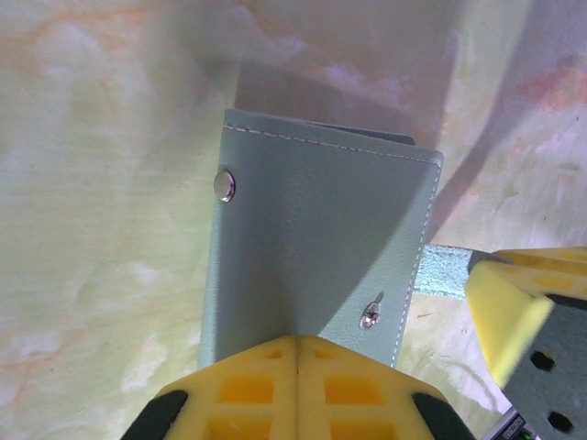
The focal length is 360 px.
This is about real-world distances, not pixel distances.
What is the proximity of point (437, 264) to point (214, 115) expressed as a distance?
10.5 cm

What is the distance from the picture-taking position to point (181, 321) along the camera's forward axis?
0.09 metres

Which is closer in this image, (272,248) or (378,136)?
(272,248)

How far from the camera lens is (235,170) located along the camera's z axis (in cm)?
7.7

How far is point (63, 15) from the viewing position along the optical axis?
6.0 cm

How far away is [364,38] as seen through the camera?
0.10 meters

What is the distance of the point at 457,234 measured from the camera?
0.18 m

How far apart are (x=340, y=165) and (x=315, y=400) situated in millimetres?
51

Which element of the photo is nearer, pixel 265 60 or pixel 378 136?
pixel 265 60

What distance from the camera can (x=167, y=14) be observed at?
0.07 metres

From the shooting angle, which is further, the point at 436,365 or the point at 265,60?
the point at 436,365

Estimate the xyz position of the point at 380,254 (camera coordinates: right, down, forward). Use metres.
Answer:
(0.025, 0.010, 0.103)

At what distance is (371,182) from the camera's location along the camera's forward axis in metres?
0.09

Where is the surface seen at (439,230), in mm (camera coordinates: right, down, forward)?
(66, 5, 163)

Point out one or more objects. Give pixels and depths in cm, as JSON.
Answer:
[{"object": "card holder", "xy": [312, 238], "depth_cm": 8.7}]

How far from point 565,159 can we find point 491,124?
5.22 inches

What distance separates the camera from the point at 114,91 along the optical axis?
0.223ft

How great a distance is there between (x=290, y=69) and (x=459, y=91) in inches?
3.39
